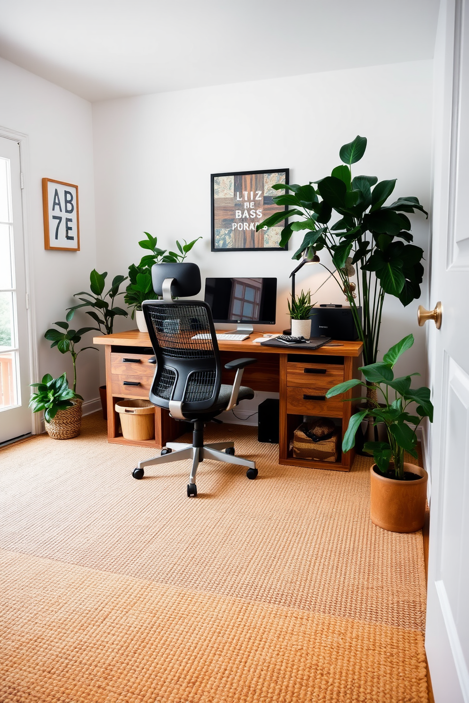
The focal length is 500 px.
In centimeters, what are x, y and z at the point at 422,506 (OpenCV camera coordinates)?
(84, 69, 223)

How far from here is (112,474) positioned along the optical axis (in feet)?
9.62

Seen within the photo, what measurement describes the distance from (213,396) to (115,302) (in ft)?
6.29

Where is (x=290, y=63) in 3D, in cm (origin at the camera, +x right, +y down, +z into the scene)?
(37, -190, 329)

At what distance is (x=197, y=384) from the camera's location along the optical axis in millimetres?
2695

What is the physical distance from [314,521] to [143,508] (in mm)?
842

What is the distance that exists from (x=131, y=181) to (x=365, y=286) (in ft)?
7.08

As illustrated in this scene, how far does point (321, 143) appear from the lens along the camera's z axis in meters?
3.49

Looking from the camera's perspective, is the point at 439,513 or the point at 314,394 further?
the point at 314,394

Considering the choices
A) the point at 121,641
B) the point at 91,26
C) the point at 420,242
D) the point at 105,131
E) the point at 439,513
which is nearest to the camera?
the point at 439,513

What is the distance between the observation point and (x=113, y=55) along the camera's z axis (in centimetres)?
317

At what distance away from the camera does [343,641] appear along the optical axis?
158 cm

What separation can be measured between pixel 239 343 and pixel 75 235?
5.94 ft

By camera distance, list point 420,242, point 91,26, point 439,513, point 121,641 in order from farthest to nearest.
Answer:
1. point 420,242
2. point 91,26
3. point 121,641
4. point 439,513

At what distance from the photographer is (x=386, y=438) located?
3311 millimetres

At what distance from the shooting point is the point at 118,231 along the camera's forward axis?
13.6 ft

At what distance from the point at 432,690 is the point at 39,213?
3569 millimetres

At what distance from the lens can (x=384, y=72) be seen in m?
3.29

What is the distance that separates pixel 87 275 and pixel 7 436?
1.46m

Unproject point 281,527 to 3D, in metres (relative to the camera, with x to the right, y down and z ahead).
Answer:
(0.22, 0.81, 2.29)

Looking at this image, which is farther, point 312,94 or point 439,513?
point 312,94

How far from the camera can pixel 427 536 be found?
2.21m

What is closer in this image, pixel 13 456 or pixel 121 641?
pixel 121 641
